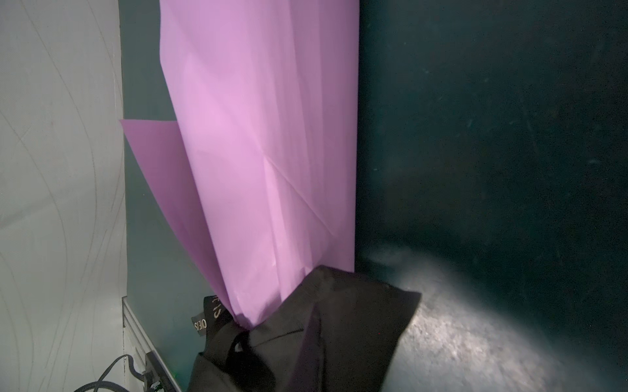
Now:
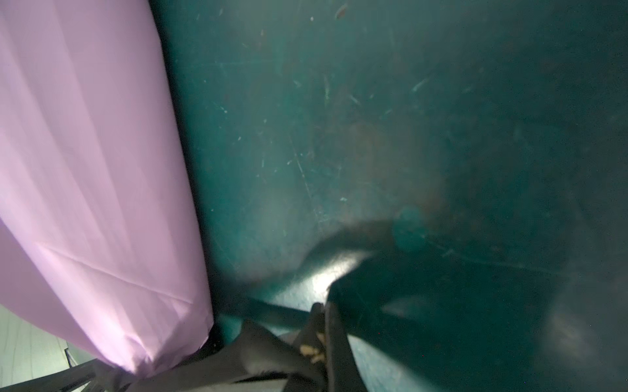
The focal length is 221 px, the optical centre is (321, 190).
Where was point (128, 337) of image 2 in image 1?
[302, 266]
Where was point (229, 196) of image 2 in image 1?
[406, 155]
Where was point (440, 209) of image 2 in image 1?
out of view
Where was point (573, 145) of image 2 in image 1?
out of view
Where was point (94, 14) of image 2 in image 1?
out of view
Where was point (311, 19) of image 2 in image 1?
out of view
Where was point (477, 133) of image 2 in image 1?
out of view
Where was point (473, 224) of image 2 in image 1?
out of view
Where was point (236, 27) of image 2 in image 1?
out of view
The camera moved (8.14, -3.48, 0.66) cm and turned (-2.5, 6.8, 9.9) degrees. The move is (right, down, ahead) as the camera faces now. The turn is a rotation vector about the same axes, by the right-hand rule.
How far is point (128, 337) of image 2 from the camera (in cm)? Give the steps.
Match in image 1: (302, 266)
Lens distortion: small, but non-square pixels can throw off triangulation
Depth by eye ~ 11.3 cm
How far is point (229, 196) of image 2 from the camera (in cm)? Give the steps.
Match in image 1: (406, 155)
Lens distortion: small
Without the rotation = (406, 155) rotated by (2.5, -6.8, -9.9) degrees = (370, 135)
Disparity in x = 370 - 229 = 141 px
Pixels from centre = 370 - 321 = 49 px
Depth = (focal length * move right - pixels from centre * move ahead) / disparity = (221 * 8.14 - 49 * 0.66) / 141 = (1798.94 - 32.34) / 141 = 1766.6 / 141 = 12.5 cm
